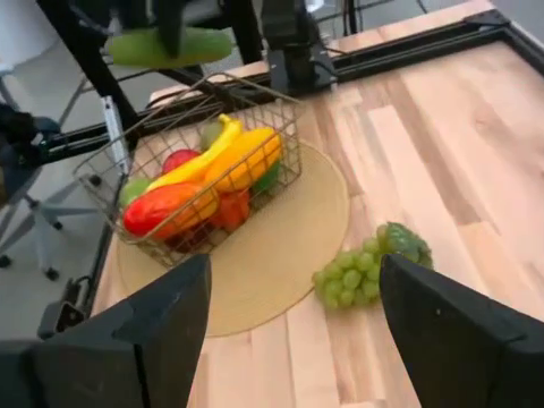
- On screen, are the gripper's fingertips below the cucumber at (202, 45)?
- yes
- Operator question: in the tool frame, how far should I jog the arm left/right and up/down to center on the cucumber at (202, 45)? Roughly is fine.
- left 7 cm, up 8 cm
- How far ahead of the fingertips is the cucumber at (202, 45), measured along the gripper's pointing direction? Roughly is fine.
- approx. 29 cm
